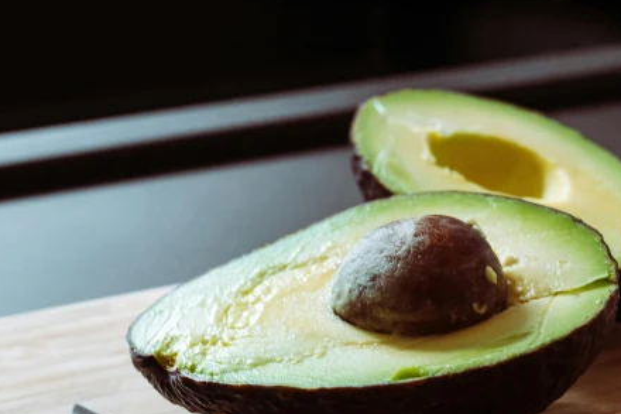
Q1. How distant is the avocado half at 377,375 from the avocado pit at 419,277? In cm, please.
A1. Estimated: 2.4cm.

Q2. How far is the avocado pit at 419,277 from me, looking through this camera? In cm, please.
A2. About 36.6cm from the camera.

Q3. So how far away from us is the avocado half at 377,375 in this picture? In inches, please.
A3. The depth is 14.1in.

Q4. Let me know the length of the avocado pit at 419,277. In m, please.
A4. I make the avocado pit at 419,277 about 0.036m.

